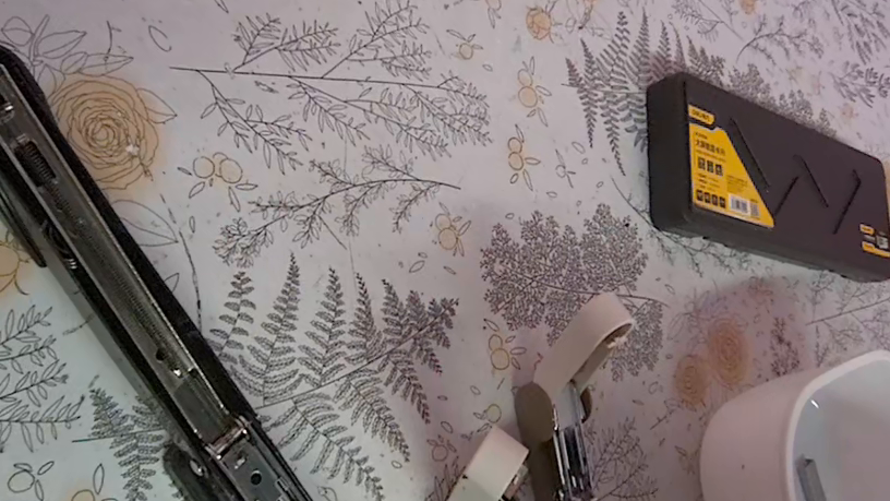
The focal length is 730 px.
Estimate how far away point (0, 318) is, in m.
0.240
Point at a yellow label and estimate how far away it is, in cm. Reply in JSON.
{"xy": [726, 192], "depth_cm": 44.4}
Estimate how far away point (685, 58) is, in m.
0.488
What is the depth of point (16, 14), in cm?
26.0
